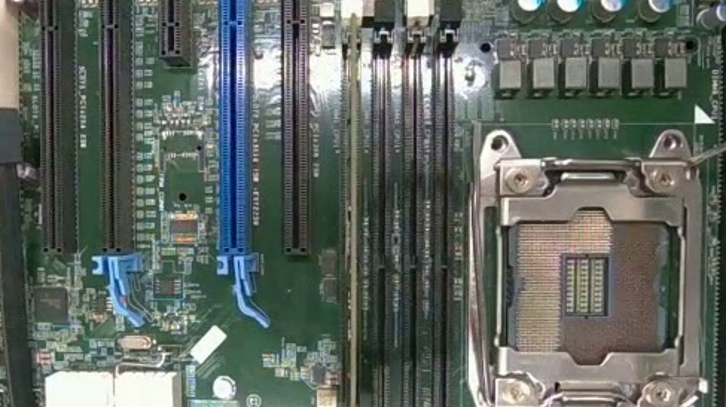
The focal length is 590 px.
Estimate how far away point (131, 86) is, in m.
0.201
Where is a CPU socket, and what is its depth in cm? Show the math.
Position in the image: (583, 278)
Edges: (469, 285), (701, 285)
Size in the image = 701 − 469 = 232 px
Real size ≈ 7.6 cm
Distance = focal length × real size ÷ size in the image = 590 × 7.6 ÷ 232 = 19.3 cm
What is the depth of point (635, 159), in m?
0.188
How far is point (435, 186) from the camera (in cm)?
19.4
